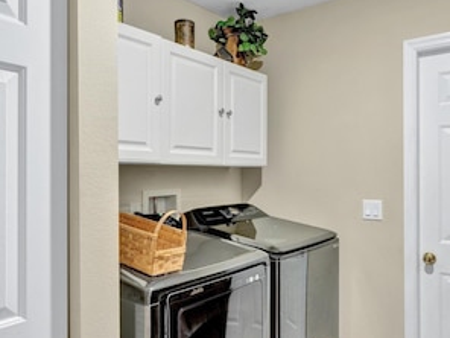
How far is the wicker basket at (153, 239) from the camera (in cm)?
145.2
